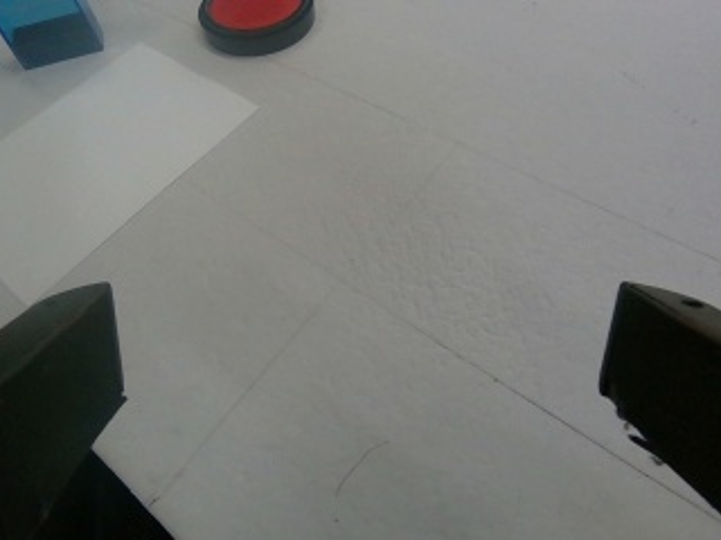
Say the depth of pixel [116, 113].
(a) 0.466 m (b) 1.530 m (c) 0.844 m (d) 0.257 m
d
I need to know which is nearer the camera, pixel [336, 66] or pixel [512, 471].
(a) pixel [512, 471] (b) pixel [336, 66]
a
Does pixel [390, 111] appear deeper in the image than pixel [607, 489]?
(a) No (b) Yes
b
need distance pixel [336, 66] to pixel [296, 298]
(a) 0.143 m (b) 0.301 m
a
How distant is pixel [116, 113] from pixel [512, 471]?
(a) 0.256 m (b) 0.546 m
a
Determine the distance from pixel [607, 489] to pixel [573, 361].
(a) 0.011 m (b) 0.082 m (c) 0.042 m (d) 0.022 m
c
